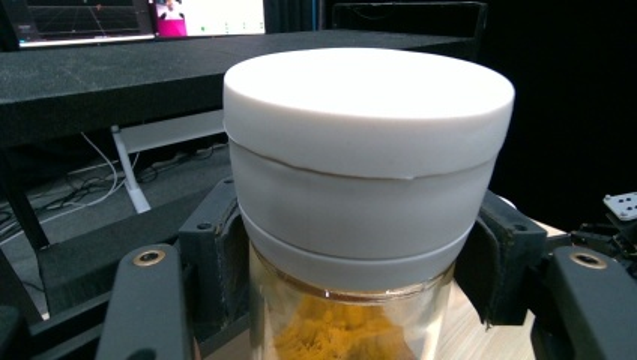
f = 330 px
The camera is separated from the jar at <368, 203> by 5 centimeters.
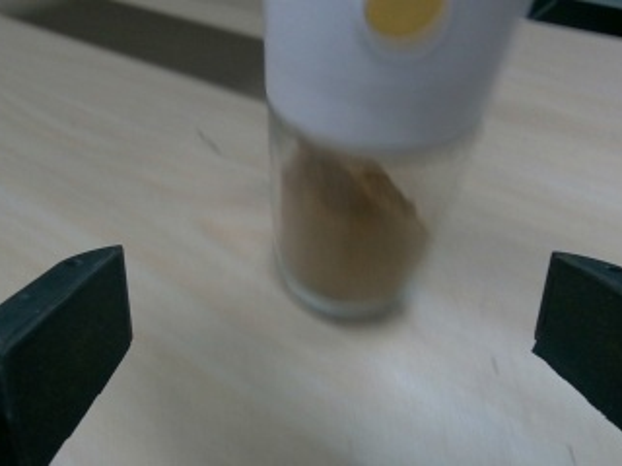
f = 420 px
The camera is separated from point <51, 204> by 20 centimeters.
